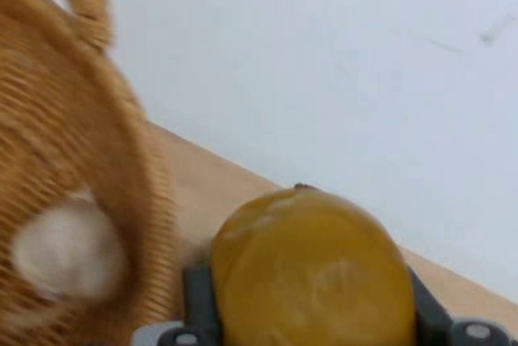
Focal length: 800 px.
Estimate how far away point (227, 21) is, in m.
0.40
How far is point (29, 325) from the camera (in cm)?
35.5
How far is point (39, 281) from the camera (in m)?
0.33
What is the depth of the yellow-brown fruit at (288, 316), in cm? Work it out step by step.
Real size ≈ 4.0 cm
Opposite edges: (221, 326), (414, 300)
Apparent size = √((414 − 221)² + (326 − 300)²) = 195 px
Depth = focal length × real size ÷ apparent size = 800 × 4.0 ÷ 195 = 16.4 cm
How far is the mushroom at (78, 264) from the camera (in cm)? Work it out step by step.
Real size ≈ 4.2 cm
Opposite edges: (39, 215), (104, 296)
Apparent size = √((104 − 39)² + (296 − 215)²) = 104 px
Depth = focal length × real size ÷ apparent size = 800 × 4.2 ÷ 104 = 32.3 cm
